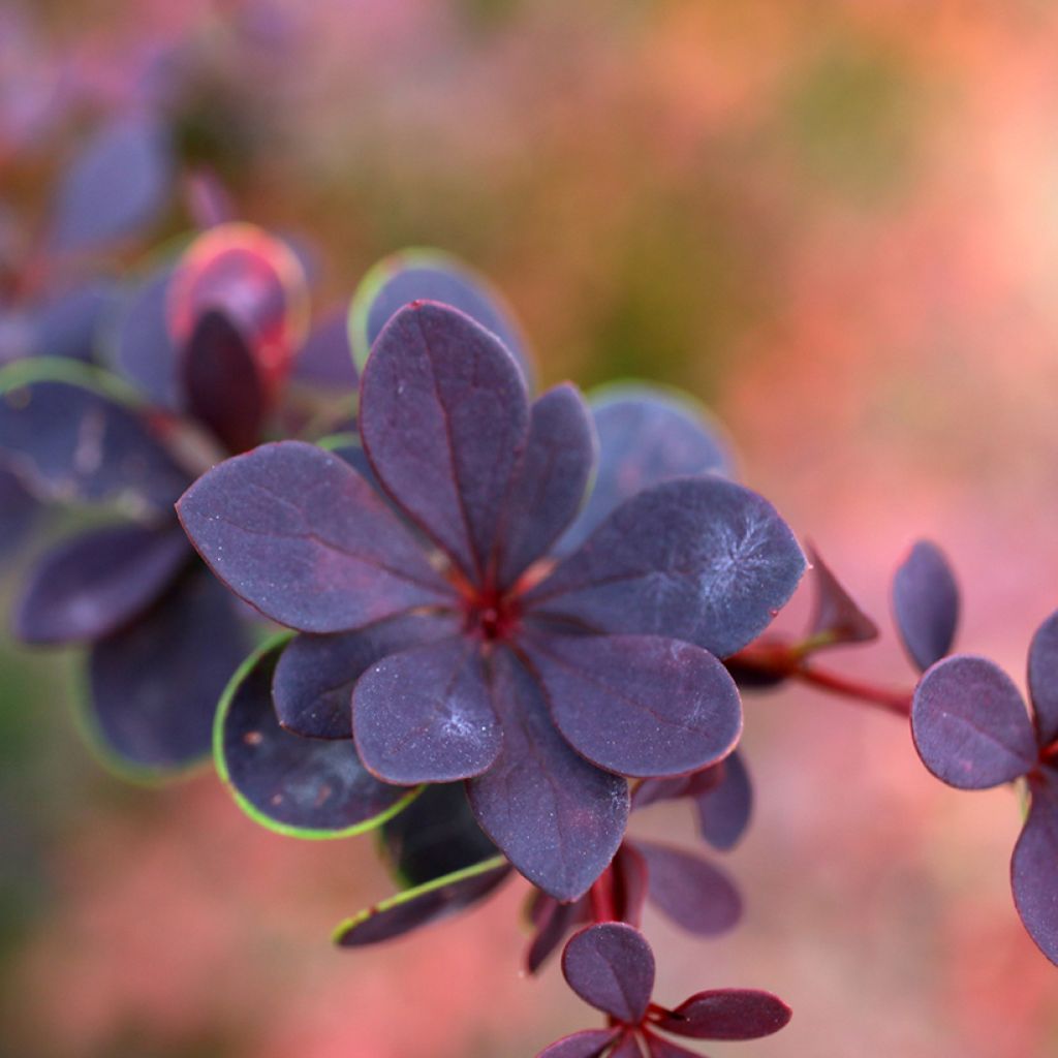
What distance is the purple leaf with red veins located at 444,426 from the camera at? (Unit: mm) Answer in a sentence.
Answer: From the viewpoint of this photo, the purple leaf with red veins located at 444,426 is 122 mm away.
Nearer to camera: the spot at 160,547, or the spot at 727,805? Answer in a sentence.
Answer: In the depth comparison of the spot at 160,547 and the spot at 727,805, the closer one is the spot at 727,805.
What's the depth of the spot at 466,409 in this frame? (Unit: mm) Answer in a sentence.
Answer: The distance between the lens and the spot at 466,409 is 121 mm.
What's the as-the-crow-flies distance from the spot at 160,547 to the purple leaf with red veins located at 444,426? (Unit: mm) Answer in a sentence.
Answer: The distance from the spot at 160,547 to the purple leaf with red veins located at 444,426 is 44 mm.
Where along the depth axis is the spot at 321,549, counting from the camera? (Unit: mm) Answer in a sentence.
Answer: Relative to the camera, the spot at 321,549 sits at a depth of 117 mm.
